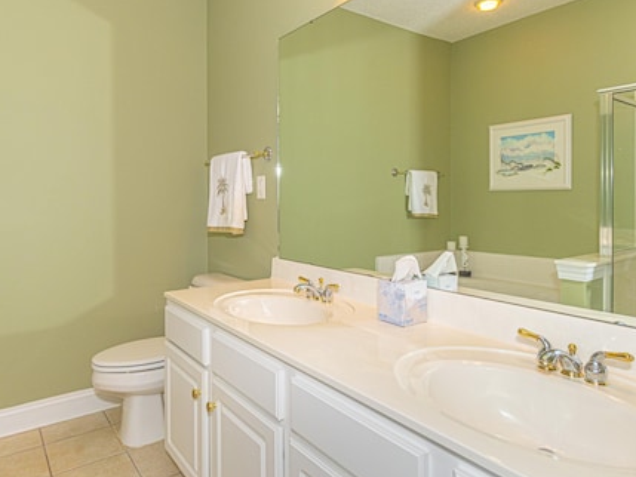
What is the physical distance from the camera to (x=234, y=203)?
2.23 meters

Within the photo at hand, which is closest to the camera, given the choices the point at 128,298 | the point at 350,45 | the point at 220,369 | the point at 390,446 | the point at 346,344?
the point at 390,446

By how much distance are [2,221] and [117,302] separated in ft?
2.32

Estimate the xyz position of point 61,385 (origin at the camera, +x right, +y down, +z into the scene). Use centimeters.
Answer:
(-136, 78, 231)

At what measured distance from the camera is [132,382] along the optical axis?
1957 millimetres

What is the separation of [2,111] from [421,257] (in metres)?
2.09

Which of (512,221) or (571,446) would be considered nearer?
(571,446)

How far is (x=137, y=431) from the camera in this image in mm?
2091

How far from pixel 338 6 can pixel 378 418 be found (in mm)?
1496

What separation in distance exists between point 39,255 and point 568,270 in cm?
233

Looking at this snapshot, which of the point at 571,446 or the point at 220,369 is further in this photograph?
the point at 220,369

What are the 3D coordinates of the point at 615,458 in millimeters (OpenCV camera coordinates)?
(520, 383, 792)

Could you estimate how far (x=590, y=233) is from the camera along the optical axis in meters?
1.04

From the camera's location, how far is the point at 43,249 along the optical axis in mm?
2205

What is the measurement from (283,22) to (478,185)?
126 cm

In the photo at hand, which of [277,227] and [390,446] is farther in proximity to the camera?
[277,227]

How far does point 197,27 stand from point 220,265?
1485 millimetres

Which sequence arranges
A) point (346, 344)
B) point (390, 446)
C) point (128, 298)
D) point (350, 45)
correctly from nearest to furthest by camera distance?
point (390, 446) → point (346, 344) → point (350, 45) → point (128, 298)

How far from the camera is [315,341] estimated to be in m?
1.16

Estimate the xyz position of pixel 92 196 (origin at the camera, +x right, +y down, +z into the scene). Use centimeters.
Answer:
(-123, -23, 232)

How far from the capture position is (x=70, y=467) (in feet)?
6.28

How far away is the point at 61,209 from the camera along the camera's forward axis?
2238mm

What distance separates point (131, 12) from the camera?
2.37 m
